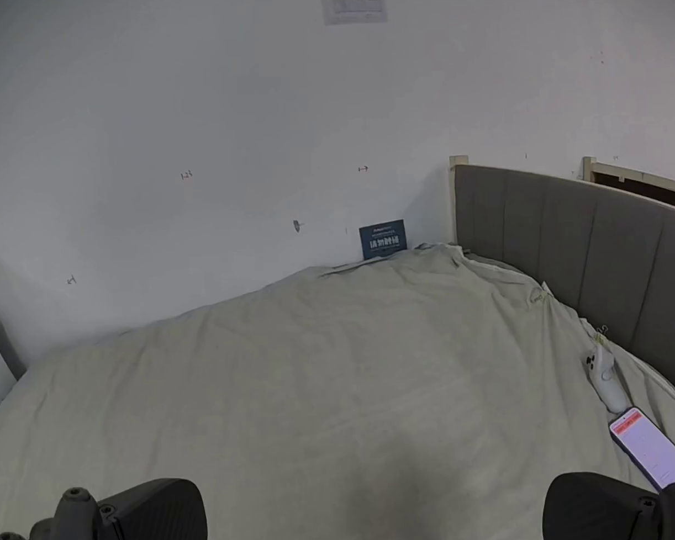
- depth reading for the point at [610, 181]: 113.0 cm
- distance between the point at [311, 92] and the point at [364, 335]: 83.9 cm
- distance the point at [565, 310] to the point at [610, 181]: 116.1 cm
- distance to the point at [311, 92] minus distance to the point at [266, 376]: 37.5 cm
